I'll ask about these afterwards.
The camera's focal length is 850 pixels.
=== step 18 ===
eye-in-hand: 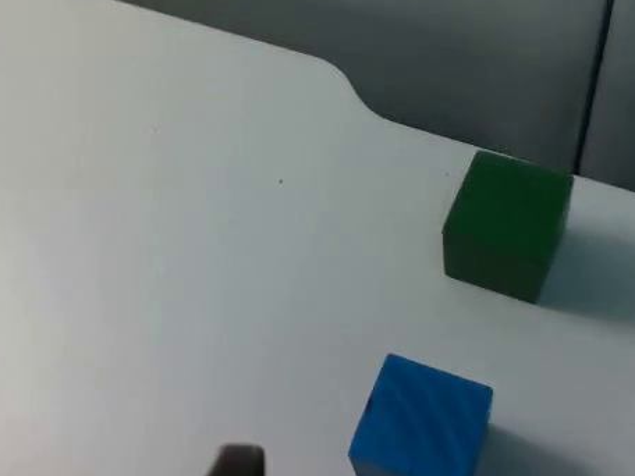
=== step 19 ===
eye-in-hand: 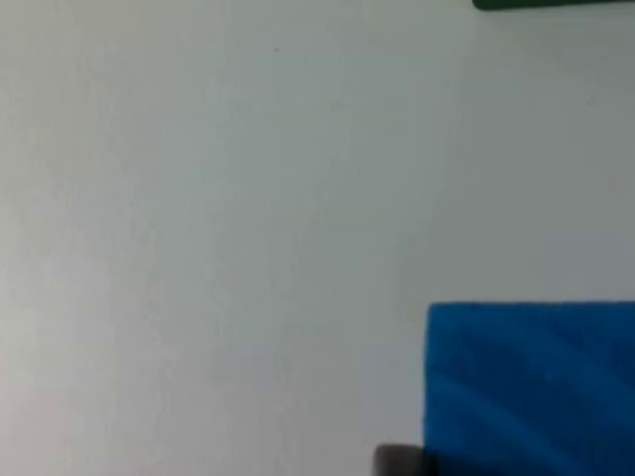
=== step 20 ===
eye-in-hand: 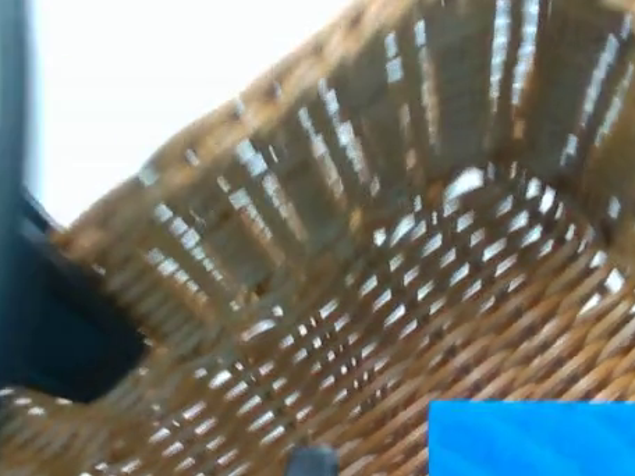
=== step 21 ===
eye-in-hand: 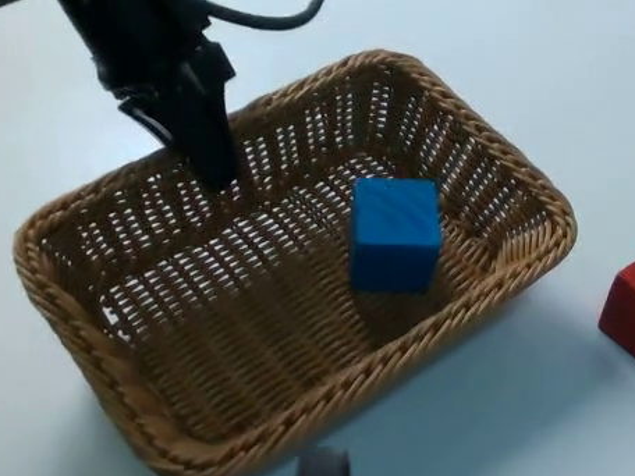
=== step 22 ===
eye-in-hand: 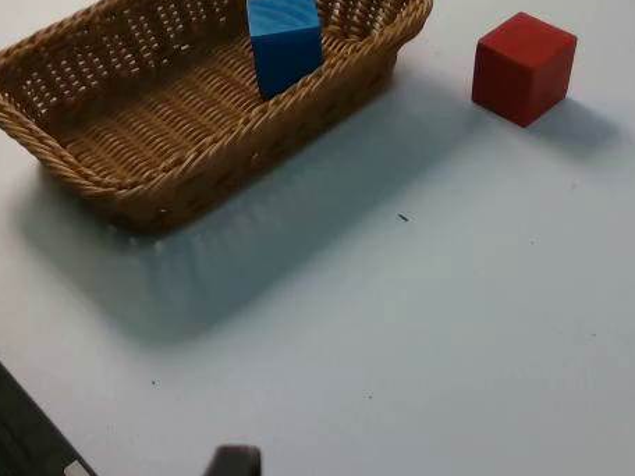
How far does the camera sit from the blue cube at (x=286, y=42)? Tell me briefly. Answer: Roughly 23.8 inches.
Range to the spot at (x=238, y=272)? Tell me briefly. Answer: It's about 20.9 inches away.
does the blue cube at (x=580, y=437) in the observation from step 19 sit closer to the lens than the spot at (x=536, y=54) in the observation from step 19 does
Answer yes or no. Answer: Yes
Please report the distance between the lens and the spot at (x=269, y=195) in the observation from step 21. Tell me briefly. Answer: The camera is 23.7 inches from the spot at (x=269, y=195) in the observation from step 21.
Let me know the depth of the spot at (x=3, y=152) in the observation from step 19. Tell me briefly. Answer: Around 8.8 inches.
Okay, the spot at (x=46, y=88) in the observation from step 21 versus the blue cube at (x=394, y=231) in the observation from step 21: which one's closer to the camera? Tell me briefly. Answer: the blue cube at (x=394, y=231) in the observation from step 21
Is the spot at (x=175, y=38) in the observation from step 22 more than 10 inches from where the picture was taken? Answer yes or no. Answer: Yes
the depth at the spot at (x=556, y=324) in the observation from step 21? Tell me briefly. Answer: Looks like 21.4 inches.
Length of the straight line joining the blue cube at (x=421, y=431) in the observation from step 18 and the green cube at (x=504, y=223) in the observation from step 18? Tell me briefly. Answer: Approximately 4.5 inches.
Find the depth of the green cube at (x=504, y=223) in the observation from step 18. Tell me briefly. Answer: It's 16.3 inches away.
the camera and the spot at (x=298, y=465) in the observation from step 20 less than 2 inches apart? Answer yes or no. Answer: No
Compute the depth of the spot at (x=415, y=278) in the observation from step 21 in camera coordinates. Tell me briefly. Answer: Close to 21.2 inches.
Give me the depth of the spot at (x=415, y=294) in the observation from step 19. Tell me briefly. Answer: That's 7.2 inches.
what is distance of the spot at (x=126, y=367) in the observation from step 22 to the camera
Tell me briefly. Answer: Maybe 19.0 inches.
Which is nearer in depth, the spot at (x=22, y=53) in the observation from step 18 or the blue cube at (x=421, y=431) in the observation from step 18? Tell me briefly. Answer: The blue cube at (x=421, y=431) in the observation from step 18 sits closer.
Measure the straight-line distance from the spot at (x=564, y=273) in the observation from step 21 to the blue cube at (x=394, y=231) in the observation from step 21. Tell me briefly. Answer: About 5.3 inches, straight-line.
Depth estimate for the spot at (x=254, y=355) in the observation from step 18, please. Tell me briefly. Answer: Looks like 17.7 inches.
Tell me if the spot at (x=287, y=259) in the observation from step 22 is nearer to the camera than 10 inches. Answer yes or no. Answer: No
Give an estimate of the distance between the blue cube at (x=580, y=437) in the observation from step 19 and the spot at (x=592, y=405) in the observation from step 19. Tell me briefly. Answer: They're about 0.2 inches apart.
